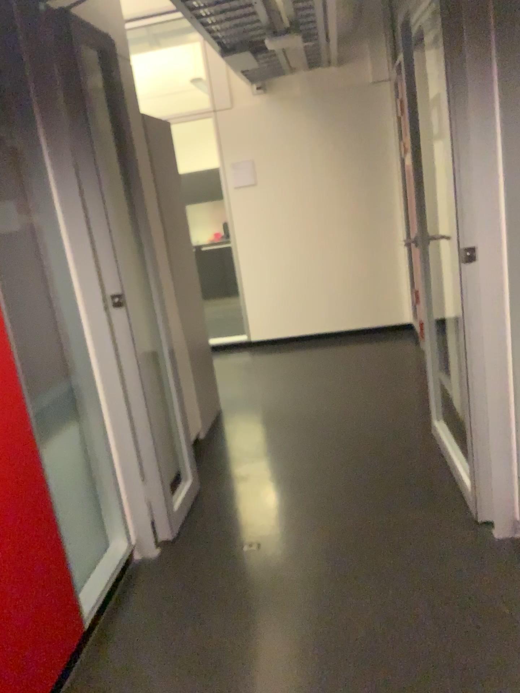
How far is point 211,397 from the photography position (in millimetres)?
3715

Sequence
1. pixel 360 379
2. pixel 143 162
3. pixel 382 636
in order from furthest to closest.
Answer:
pixel 360 379 > pixel 143 162 > pixel 382 636

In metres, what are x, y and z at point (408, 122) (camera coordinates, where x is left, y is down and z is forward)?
(-0.73, -1.06, 2.83)

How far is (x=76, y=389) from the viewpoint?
7.23 feet

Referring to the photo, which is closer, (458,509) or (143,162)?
(458,509)

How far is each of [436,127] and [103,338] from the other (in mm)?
1870

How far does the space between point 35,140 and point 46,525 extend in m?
1.27

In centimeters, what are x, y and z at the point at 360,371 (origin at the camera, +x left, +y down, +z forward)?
(-76, 24, 437)

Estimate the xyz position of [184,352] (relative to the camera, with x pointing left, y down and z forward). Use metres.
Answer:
(0.44, 0.08, 3.40)

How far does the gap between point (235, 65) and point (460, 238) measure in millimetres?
2442

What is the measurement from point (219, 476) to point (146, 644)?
3.75 feet

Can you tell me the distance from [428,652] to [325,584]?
0.44m

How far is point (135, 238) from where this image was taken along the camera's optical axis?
257cm

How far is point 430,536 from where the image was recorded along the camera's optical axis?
2250mm

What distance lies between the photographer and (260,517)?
2566 millimetres

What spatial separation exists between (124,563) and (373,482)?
1164 millimetres

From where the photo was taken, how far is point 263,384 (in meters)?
4.43

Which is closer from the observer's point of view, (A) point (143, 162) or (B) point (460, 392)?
(B) point (460, 392)

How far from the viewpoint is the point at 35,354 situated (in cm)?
196

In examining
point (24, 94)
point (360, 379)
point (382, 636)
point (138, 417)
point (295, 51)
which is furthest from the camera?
point (360, 379)

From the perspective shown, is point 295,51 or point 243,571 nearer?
point 243,571

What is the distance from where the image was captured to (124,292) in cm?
242

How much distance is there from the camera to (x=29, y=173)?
6.55 feet
